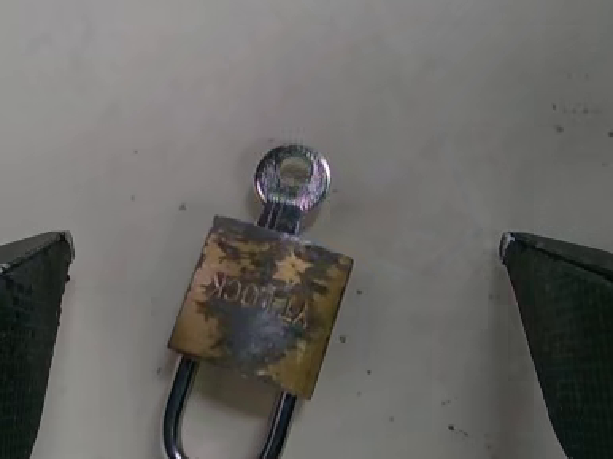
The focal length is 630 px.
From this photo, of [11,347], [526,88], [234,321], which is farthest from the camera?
[526,88]

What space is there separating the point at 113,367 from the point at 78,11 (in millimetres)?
70

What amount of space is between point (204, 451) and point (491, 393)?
0.153 feet

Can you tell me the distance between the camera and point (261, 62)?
0.384 ft

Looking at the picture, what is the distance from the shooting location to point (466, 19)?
4.72 inches

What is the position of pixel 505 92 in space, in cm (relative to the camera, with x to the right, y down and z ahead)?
(3.6, -2.5, 11.7)

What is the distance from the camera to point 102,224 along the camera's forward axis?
108 mm

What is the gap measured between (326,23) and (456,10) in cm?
2.4

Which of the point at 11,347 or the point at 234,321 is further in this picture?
the point at 234,321

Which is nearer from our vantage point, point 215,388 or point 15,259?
point 15,259

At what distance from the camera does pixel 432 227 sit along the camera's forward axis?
11.0 cm

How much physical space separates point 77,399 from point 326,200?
0.053 m

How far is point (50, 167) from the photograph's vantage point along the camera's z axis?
0.363ft

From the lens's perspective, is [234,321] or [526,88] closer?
[234,321]

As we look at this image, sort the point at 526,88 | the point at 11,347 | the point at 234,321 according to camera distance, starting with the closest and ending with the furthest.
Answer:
1. the point at 11,347
2. the point at 234,321
3. the point at 526,88

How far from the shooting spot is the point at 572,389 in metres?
0.088

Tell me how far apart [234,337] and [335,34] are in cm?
6.1

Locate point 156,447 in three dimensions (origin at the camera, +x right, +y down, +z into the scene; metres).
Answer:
(-0.024, 0.035, 0.099)

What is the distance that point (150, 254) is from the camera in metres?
0.107

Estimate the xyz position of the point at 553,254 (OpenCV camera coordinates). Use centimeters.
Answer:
(3.4, 0.3, 9.2)

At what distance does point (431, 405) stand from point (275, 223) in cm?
3.8

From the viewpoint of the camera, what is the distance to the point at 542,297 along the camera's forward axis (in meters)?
0.092

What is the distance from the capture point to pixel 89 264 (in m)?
0.106
